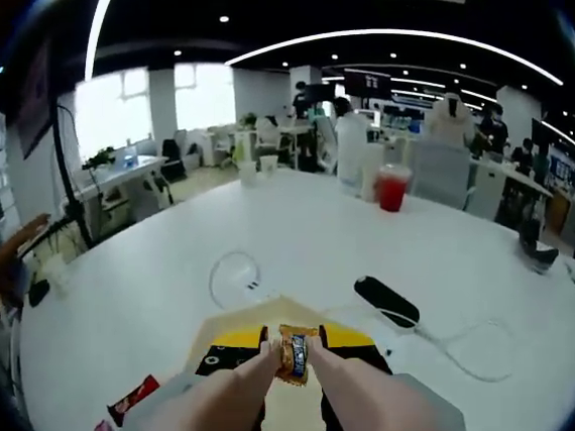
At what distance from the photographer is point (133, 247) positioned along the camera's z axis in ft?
1.46

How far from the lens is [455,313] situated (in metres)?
0.23

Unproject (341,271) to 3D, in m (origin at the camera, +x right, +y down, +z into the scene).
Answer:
(0.095, 0.097, 0.358)

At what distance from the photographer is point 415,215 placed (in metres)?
0.53

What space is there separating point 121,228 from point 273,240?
2864 millimetres

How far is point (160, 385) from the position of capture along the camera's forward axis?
0.534 ft

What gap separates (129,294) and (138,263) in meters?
0.10

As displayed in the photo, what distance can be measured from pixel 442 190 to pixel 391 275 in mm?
1322

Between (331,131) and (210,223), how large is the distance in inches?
65.39

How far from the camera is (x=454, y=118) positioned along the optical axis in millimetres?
1329

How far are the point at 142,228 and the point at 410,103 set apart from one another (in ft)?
22.63

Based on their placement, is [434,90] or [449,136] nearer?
[449,136]

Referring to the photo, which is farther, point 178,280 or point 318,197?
point 318,197

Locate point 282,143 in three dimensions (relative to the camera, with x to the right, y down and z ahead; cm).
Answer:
(-7.9, -117.7, 337.2)

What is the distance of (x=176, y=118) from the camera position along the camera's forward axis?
4.00 metres

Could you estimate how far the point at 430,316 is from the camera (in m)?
0.24

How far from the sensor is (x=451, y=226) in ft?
1.53

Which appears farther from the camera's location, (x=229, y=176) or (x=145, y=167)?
(x=229, y=176)

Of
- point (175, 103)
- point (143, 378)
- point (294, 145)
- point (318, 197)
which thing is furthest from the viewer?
point (175, 103)

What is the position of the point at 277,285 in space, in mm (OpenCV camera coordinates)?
(-16, 114, 337)

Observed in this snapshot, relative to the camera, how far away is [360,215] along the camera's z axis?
545 mm

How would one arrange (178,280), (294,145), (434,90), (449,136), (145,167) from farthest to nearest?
1. (434,90)
2. (294,145)
3. (145,167)
4. (449,136)
5. (178,280)

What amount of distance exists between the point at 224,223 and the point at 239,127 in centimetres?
389.2
